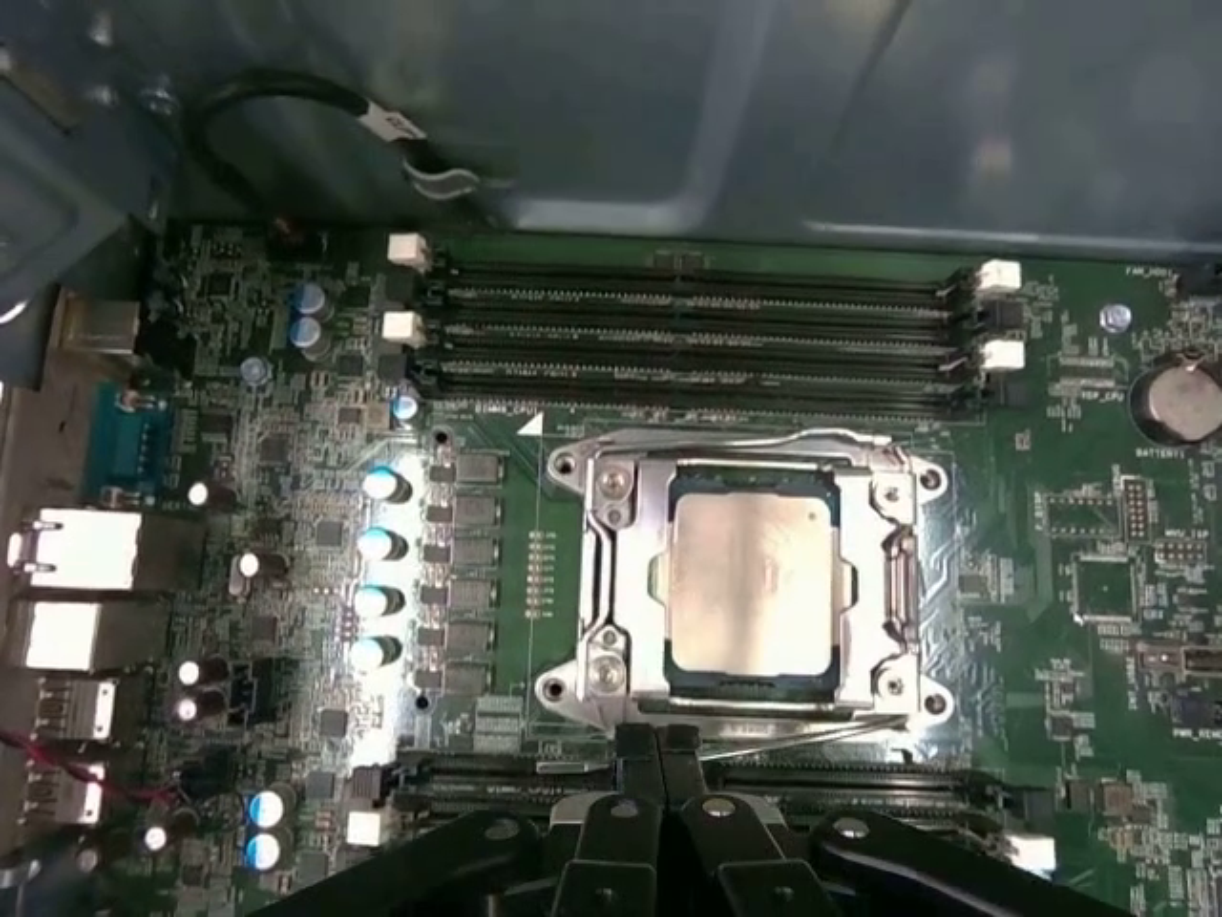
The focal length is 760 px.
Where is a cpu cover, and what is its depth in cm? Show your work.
Pixel: (615, 574)
Opposite edges: (580, 594), (916, 590)
Size in the image = sqrt((916 - 580)^2 + (594 - 590)^2) = 336 px
Actual size ≈ 8.2 cm
Distance = focal length * actual size / size in the image = 760 * 8.2 / 336 = 18.5 cm
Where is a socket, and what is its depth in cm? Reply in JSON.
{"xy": [764, 444], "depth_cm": 19.4}
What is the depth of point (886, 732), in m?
0.184
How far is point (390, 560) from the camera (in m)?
0.189
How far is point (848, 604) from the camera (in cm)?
18.3
